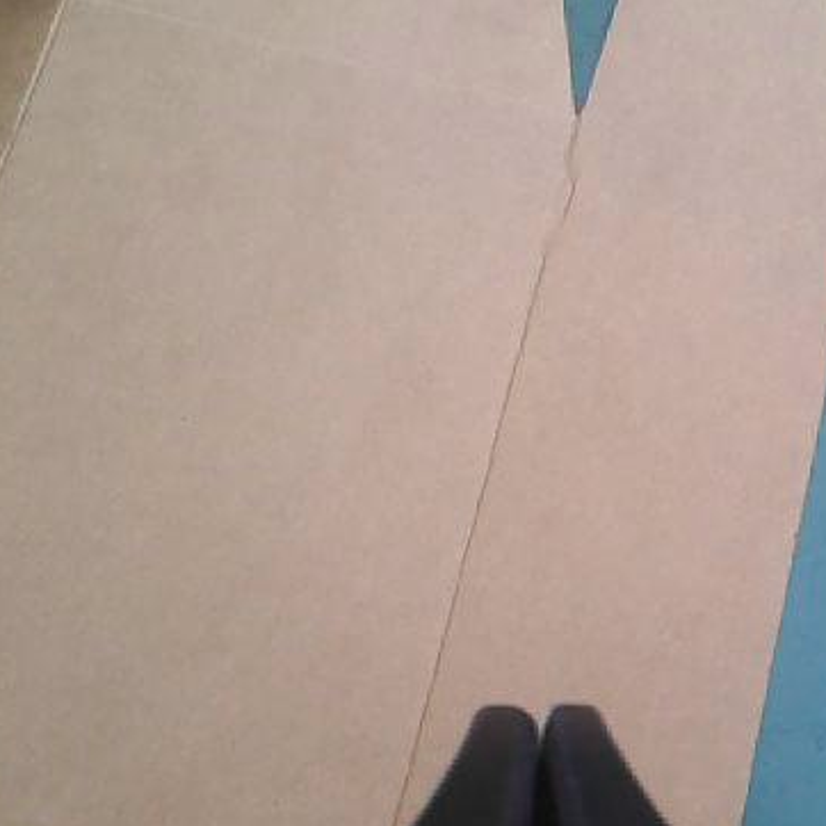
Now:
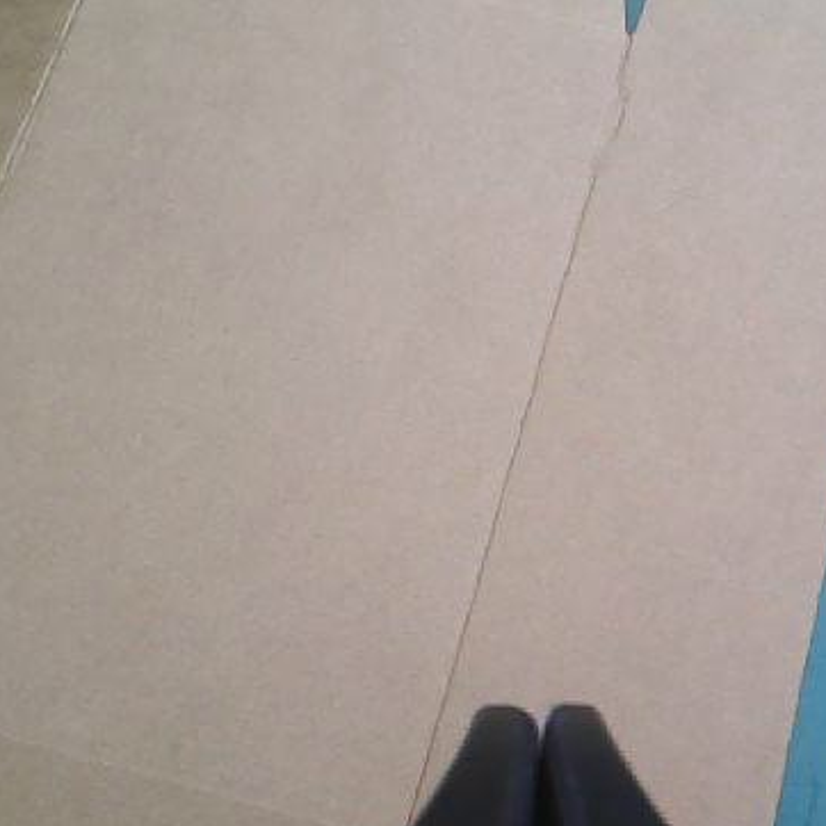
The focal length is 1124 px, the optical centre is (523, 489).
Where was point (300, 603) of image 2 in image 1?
[263, 688]
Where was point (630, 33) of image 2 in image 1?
[578, 113]
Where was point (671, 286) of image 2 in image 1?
[622, 364]
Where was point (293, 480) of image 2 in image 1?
[254, 565]
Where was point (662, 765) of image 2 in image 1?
out of view
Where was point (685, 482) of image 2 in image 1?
[638, 559]
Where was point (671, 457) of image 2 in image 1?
[625, 534]
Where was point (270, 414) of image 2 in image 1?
[231, 499]
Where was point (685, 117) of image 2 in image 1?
[633, 196]
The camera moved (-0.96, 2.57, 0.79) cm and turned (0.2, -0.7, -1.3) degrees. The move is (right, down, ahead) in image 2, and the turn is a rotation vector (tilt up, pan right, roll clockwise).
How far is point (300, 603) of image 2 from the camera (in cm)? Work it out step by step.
Match in image 1: (263, 688)
Lens distortion: small
Corrected for the turn = (263, 688) rotated by (-0.2, 0.7, 1.3) degrees = (273, 686)
Shift in y = 686 - 603 = 83 px
Pixels from centre = 686 - 489 = 197 px
Depth = (focal length · move down - pixels from centre · move ahead) / shift = (1124 · 2.57 - 197 · 0.79) / 83 = (2888.68 - 155.63) / 83 = 2733.05 / 83 = 32.9 cm
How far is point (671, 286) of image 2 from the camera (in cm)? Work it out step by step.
Match in image 1: (622, 364)
Lens distortion: small
Corrected for the turn = (622, 364) rotated by (-0.2, 0.7, 1.3) degrees = (639, 370)
Shift in y = 370 - 286 = 84 px
Pixels from centre = 370 - 489 = -119 px
Depth = (focal length · move down - pixels from centre · move ahead) / shift = (1124 · 2.57 - (-119) · 0.79) / 84 = (2888.68 - (-94.01)) / 84 = 2982.69 / 84 = 35.5 cm
